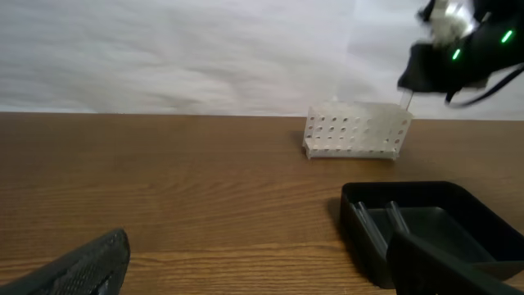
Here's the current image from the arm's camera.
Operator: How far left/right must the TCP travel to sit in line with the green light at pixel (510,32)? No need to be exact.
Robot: right by 25 cm
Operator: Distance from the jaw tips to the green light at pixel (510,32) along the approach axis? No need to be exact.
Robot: roughly 23 cm
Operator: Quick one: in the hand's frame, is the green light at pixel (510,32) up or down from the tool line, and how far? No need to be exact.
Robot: up by 6 cm
